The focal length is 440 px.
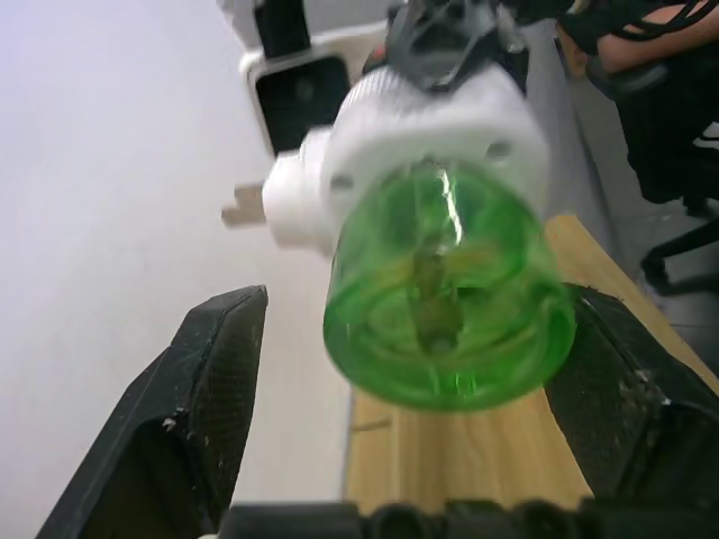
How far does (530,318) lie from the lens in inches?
3.02

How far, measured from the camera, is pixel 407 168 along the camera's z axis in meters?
0.096

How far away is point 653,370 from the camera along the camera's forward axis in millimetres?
65

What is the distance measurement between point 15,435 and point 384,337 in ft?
0.808

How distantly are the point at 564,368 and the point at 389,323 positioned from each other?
0.036m

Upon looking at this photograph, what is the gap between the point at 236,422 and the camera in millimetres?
76

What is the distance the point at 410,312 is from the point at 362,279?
11mm

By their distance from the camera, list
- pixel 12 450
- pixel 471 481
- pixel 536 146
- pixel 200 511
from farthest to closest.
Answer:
pixel 471 481
pixel 12 450
pixel 536 146
pixel 200 511

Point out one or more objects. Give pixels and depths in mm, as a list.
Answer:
- bottle (449, 292): 77 mm

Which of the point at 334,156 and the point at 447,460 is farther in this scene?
the point at 447,460

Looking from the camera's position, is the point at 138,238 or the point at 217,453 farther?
the point at 138,238

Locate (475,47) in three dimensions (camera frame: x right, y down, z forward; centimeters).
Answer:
(2.9, -5.5, 11.0)

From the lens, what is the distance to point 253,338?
0.300 feet

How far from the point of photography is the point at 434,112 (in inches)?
3.93

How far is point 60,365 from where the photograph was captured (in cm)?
26.3

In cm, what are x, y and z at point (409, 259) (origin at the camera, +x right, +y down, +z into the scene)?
(0.8, -0.1, 7.5)

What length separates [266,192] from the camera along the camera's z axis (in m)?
0.123

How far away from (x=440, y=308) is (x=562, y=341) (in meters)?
0.022
